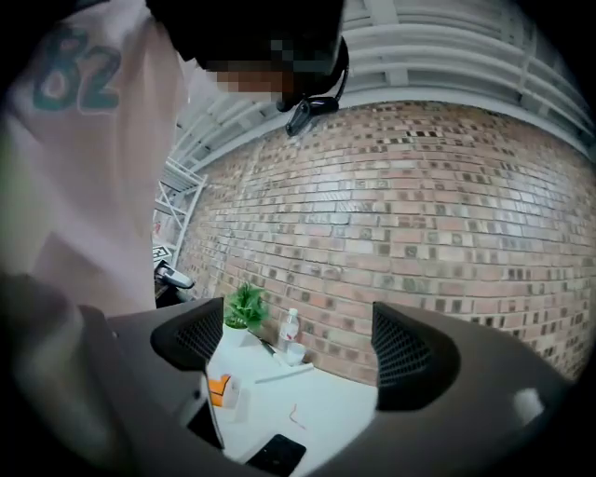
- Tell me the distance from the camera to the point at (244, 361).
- 15.5 in
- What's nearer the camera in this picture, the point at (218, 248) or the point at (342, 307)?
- the point at (342, 307)
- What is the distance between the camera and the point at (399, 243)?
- 17.8 in
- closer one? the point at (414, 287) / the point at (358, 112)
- the point at (414, 287)
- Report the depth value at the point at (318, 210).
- 25.9 in
